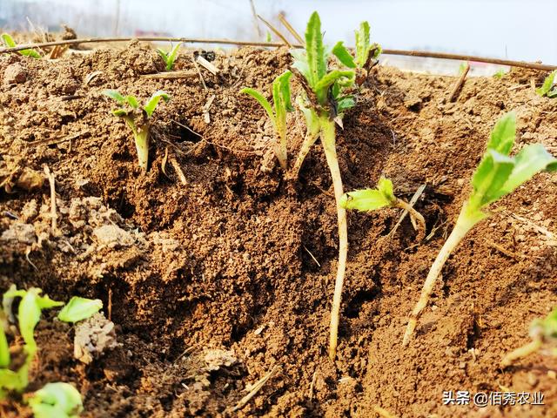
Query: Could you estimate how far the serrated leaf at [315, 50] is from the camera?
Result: 278 mm
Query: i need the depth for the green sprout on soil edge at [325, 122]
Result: 289 mm
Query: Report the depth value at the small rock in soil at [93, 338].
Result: 260 mm
